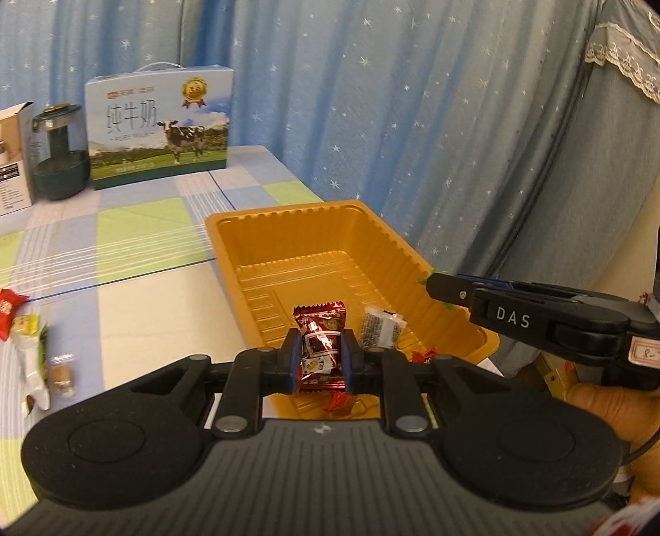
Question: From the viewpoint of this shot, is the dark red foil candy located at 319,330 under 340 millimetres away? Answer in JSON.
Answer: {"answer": true}

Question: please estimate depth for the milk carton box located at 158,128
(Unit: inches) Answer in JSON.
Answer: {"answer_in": 18.0}

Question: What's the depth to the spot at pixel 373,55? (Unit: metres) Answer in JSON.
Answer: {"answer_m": 0.666}

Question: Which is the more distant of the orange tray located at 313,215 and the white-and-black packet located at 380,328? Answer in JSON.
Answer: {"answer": "orange tray"}

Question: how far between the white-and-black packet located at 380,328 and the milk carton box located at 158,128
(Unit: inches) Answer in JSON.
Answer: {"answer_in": 19.2}

